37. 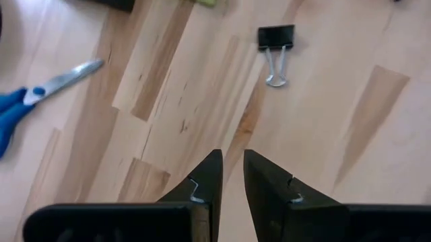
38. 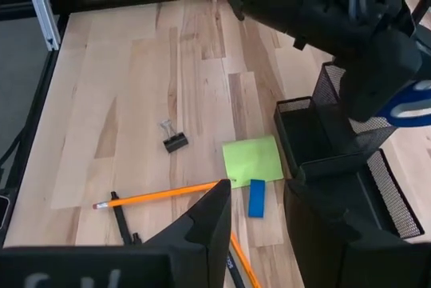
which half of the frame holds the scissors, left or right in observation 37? left
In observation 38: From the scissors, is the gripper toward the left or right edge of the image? left
